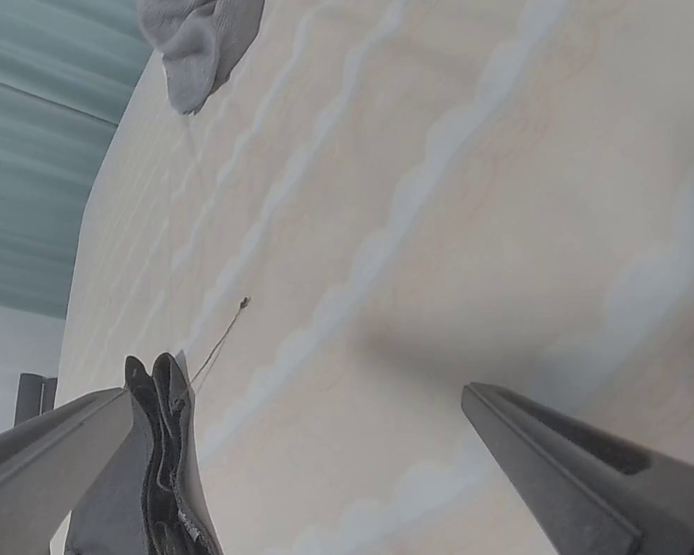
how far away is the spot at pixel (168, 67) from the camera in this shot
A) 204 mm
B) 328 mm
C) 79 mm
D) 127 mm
B)
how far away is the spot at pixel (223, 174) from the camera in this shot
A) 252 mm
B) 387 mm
A)
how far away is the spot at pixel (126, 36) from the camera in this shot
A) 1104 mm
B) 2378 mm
A)
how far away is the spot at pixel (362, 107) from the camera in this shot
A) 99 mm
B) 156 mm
B)
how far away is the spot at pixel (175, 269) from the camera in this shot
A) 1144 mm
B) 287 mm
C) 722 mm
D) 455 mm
B)
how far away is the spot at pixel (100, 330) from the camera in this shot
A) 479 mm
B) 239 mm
A)
